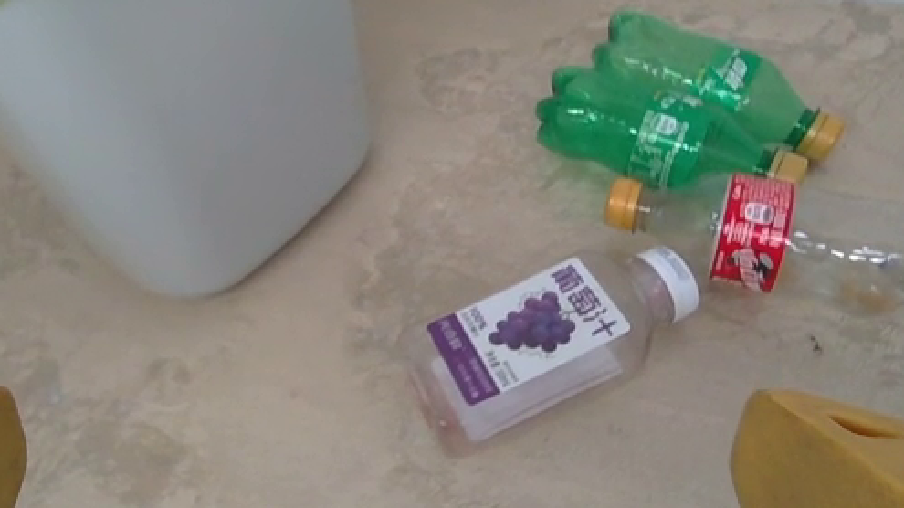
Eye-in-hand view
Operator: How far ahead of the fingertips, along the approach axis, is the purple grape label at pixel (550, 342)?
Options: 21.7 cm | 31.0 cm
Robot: 21.7 cm
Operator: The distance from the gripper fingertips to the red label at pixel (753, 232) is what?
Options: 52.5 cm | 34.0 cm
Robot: 34.0 cm
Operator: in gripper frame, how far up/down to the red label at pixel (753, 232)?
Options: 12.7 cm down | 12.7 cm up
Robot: 12.7 cm down
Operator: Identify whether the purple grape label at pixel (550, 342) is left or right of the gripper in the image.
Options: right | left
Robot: right
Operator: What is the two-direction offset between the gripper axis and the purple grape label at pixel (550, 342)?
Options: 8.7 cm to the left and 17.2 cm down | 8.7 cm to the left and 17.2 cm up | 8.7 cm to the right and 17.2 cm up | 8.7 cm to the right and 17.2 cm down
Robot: 8.7 cm to the right and 17.2 cm down
